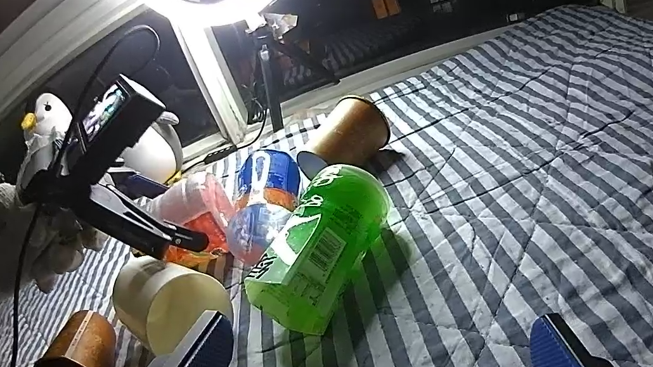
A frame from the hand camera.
- If this photo were rotated 180 degrees, which would then sit nearer the bottom edge, the copper cup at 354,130 or the green bottle at 298,282? Return JSON.
- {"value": "the copper cup"}
- Suppose scene points in front of the lens get negative z values. Which object's z is the minimum of the two, the copper cup or the green bottle at 298,282? Return JSON.
- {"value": "the copper cup"}
- If a grayscale depth render shows close things white and distant things black, which would be whiter, the green bottle at 298,282 or the copper cup? Return JSON.
- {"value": "the green bottle"}
